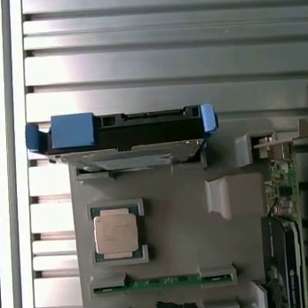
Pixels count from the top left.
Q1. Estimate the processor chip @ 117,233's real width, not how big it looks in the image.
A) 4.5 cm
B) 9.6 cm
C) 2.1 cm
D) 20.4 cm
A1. A

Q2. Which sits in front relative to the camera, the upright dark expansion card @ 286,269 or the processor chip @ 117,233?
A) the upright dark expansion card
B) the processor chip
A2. A

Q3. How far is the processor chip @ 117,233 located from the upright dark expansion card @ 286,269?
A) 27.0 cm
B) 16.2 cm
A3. B

